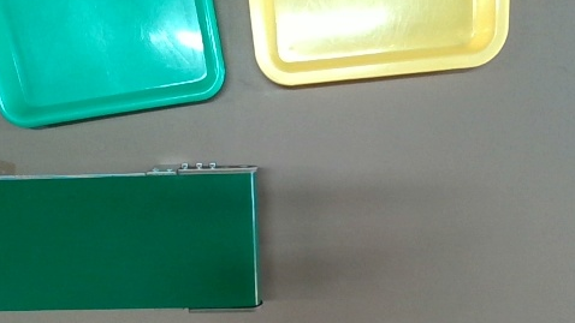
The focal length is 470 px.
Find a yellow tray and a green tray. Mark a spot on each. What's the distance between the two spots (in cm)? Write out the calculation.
Yellow tray: pixel (353, 7), depth ≈ 49.9 cm
Green tray: pixel (95, 28), depth ≈ 50.7 cm
Difference across the image ≈ 28.1 cm
Depth difference = 50.7 − 49.9 = 0.8 cm
Straight-line distance = √(difference across the image² + depth difference²) = √(28.1² + 0.8²) = 28.1 cm
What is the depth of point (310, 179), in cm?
55.1
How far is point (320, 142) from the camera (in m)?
0.54
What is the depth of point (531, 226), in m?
0.57
